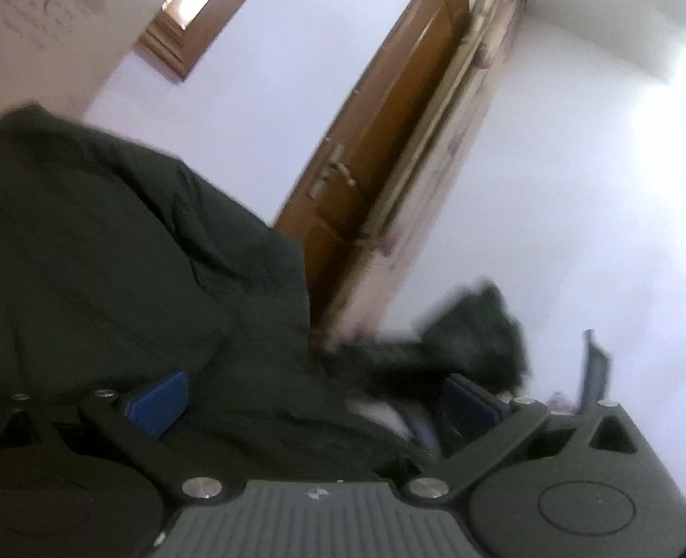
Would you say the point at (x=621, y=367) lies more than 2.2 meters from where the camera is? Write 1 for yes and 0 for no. 0
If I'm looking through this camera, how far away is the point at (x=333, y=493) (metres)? about 0.06 meters
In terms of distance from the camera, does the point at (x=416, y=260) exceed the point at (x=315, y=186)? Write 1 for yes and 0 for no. 1
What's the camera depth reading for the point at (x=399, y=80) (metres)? about 1.12 meters
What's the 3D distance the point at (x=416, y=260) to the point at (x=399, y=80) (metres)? about 0.79 meters
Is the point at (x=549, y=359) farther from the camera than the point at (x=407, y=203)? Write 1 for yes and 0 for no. 1
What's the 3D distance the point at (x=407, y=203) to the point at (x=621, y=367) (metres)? about 1.37 meters
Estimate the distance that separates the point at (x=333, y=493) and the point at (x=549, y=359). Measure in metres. about 1.82 meters
